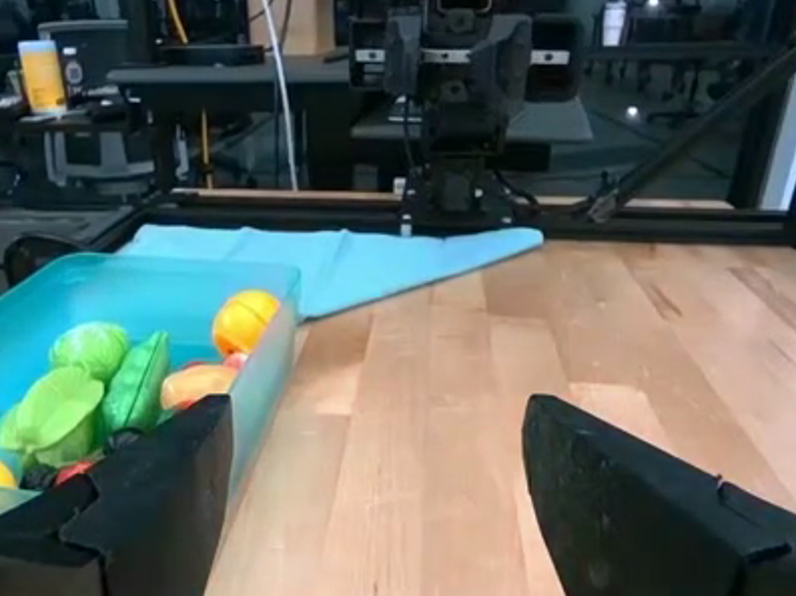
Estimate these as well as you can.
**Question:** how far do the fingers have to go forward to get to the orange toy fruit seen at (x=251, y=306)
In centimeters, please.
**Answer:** 31.4 centimeters.

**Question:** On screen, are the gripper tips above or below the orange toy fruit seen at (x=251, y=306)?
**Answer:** Below.

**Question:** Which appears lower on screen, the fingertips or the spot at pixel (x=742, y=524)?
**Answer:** The spot at pixel (x=742, y=524).

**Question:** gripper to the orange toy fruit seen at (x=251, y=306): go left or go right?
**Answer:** Left.

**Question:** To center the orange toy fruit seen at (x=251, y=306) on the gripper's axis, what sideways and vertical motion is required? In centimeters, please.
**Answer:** 5.9 centimeters to the left and 9.0 centimeters down.

